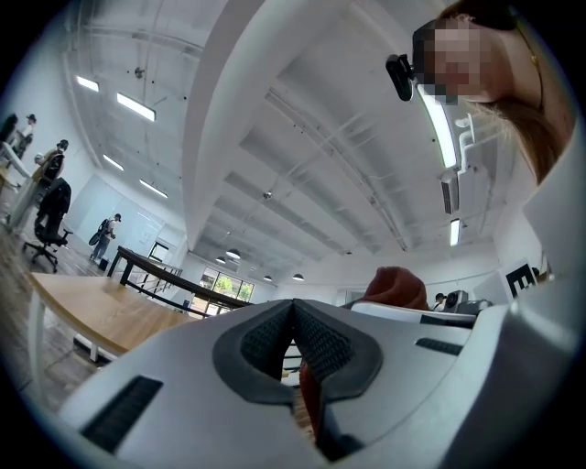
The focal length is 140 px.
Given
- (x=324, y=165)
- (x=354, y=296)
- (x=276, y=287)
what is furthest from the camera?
(x=276, y=287)

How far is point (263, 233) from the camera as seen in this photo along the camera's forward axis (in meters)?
5.564

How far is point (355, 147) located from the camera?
2046 millimetres

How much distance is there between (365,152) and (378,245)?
3.841m

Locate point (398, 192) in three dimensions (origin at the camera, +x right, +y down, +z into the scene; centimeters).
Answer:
(234.4, -89.0, 254.6)

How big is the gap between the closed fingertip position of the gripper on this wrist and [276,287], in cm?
915.9

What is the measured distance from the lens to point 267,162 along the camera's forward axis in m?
2.831

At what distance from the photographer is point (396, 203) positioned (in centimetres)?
280.9

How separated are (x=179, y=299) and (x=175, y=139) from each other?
299.41 inches

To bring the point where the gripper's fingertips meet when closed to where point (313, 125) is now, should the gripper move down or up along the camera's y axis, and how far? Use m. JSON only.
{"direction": "up", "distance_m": 1.755}

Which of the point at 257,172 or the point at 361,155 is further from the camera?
the point at 257,172

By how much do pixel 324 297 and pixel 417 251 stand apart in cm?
456.5

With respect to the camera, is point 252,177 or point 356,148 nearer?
point 356,148

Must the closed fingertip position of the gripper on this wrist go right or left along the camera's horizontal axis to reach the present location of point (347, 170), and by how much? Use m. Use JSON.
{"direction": "right", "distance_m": 1.059}

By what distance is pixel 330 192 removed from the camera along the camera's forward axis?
10.746 ft

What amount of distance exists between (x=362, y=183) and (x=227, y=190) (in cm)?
382.2

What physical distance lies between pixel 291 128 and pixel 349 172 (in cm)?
135.4

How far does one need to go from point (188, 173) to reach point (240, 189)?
2.333m

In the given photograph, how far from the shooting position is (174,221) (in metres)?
5.177

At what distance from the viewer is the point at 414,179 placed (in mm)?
2140

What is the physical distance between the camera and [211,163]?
1.870 m

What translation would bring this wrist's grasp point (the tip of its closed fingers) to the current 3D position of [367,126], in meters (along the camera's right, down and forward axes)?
(1.190, -1.741, 1.608)

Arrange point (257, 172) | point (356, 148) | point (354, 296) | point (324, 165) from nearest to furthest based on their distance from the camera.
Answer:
point (356, 148), point (324, 165), point (257, 172), point (354, 296)

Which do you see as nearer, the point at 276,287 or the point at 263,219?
the point at 263,219

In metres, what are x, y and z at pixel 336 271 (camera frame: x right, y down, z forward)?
(2.079, 1.789, 6.177)

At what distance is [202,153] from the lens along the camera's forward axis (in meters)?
1.336

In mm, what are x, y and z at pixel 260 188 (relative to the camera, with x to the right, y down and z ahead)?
(-886, -1277, 3773)
